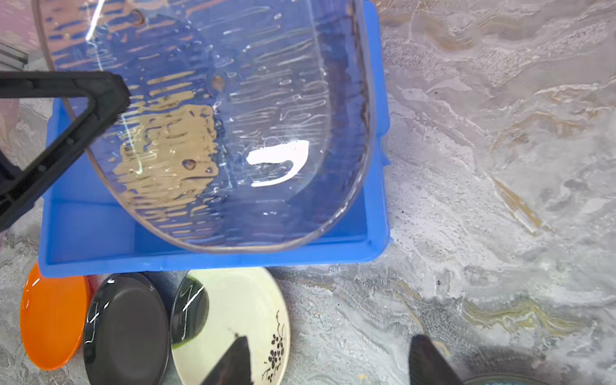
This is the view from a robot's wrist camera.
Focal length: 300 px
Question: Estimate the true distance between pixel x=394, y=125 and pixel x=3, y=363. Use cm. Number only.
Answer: 68.5

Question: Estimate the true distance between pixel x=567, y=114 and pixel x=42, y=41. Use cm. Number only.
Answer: 34.8

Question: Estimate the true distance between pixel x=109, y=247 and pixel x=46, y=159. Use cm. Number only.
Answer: 28.1

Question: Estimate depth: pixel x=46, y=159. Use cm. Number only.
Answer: 13.9

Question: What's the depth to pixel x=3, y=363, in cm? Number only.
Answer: 50.9

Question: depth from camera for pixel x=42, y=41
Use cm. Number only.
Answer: 15.4

